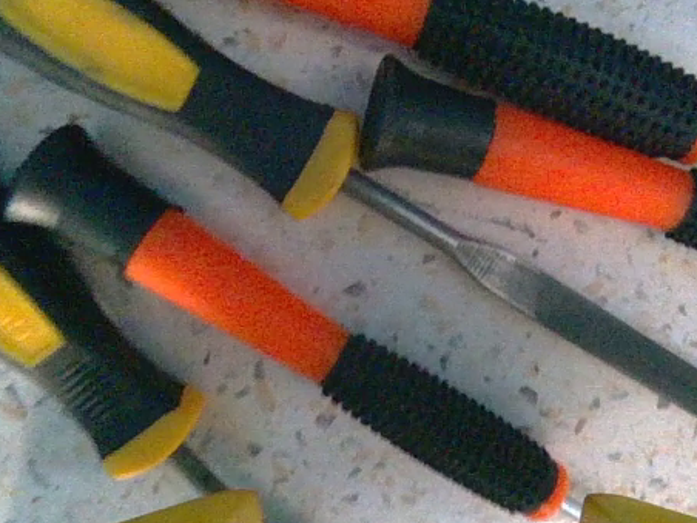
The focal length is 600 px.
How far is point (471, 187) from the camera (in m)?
0.095
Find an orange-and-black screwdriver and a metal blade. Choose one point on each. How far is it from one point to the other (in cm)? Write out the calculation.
Orange-and-black screwdriver: pixel (509, 47), depth ≈ 8.0 cm
Metal blade: pixel (523, 286), depth ≈ 9.7 cm
Difference in the image plane ≈ 3.2 cm
Depth difference = 9.7 - 8.0 = 1.7 cm
Total distance = sqrt(difference in the image plane^2 + depth difference^2) = sqrt(3.2^2 + 1.7^2) = 3.6 cm
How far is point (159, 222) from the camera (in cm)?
8.1
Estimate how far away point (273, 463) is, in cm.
10.4
